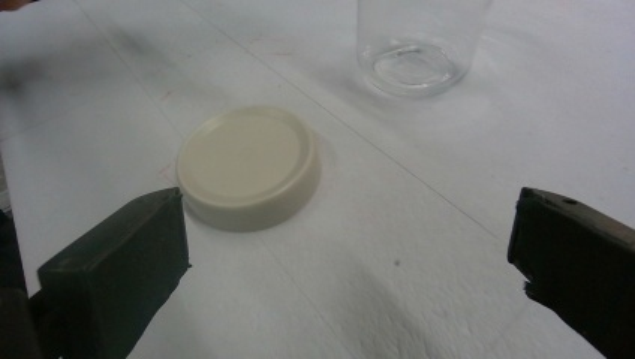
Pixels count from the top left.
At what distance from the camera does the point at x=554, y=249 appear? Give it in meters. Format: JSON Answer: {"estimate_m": 0.072}
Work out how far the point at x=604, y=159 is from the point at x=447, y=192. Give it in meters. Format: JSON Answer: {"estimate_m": 0.097}
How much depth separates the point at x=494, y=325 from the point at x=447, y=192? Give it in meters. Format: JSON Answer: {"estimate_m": 0.043}
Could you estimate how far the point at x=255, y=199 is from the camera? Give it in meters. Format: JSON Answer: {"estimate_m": 0.166}
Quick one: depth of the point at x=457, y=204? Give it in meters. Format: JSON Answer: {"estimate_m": 0.179}
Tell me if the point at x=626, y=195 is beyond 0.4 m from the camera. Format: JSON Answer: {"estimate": false}
